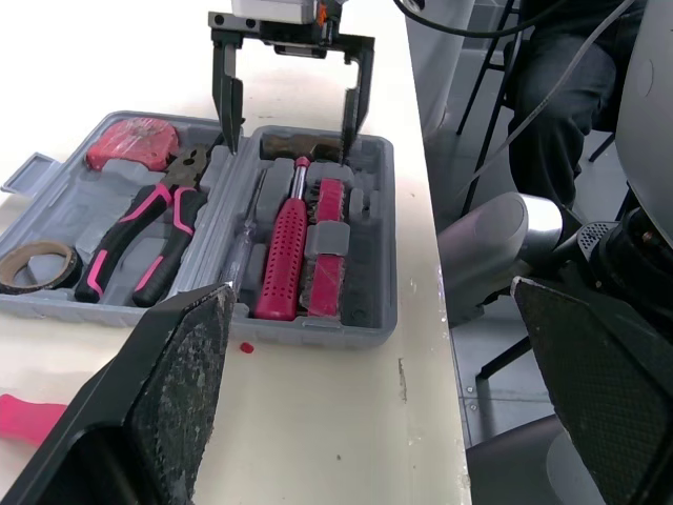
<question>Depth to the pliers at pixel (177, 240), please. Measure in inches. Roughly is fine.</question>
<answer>Roughly 10 in from the viewpoint.</answer>
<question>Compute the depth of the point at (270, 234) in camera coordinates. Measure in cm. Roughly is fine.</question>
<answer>28 cm, roughly.</answer>
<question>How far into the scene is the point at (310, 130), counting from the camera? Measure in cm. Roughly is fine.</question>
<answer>It's 34 cm away.</answer>
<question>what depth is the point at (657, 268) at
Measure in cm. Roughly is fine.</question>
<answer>28 cm.</answer>
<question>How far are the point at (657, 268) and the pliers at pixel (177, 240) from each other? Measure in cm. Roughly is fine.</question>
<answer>Close to 32 cm.</answer>
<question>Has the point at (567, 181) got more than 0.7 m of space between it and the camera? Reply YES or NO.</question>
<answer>YES</answer>
